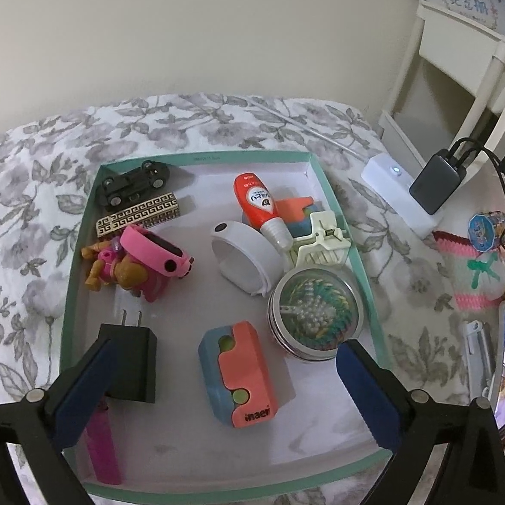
the pink watch near [169, 260] end-to-end length ... 5.6cm
more distant of the white power strip / the pink watch near [169, 260] ... the white power strip
the floral bedspread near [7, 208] depth estimate ... 24.9cm
